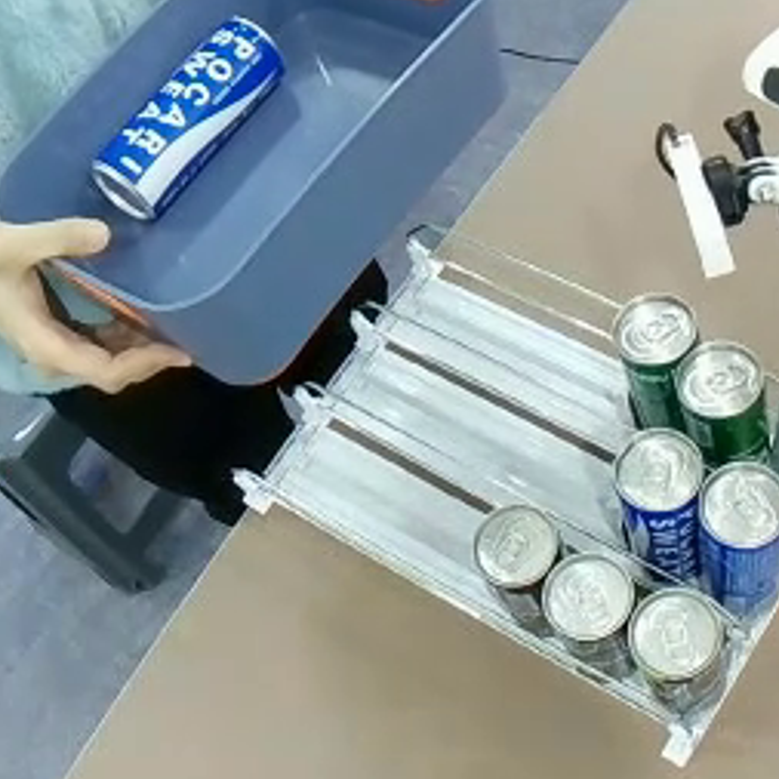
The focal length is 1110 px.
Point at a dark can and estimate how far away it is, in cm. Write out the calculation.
Pixel: (722, 380)
Edges: (682, 407), (765, 400)
Span in pixels = √((765 - 682)² + (407 - 400)²) = 83 px
Real span ≈ 4.8 cm
Depth = focal length × real span / span in pixels = 1110 × 4.8 / 83 = 64.2 cm
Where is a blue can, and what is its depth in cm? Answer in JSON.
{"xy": [229, 78], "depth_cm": 64.9}
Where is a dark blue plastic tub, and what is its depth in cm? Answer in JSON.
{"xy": [404, 87], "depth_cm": 57.9}
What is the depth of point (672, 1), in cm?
93.8
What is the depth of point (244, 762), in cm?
74.8
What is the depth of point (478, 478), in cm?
79.0
